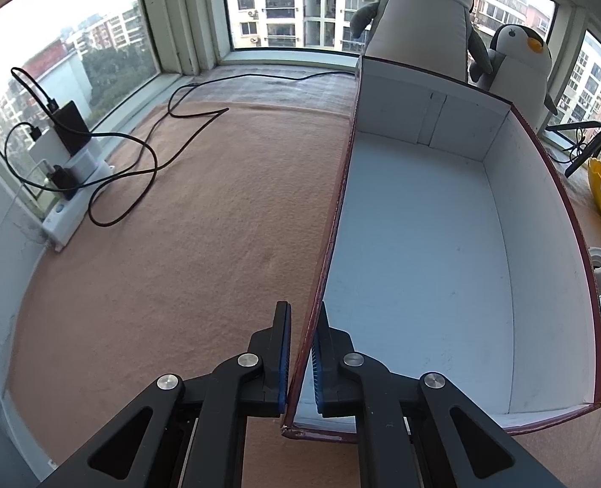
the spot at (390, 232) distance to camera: 22.4 centimeters
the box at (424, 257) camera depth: 21.1 centimeters
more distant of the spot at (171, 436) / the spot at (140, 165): The spot at (140, 165)
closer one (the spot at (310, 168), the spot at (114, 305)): The spot at (114, 305)
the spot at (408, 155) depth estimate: 27.9 centimeters
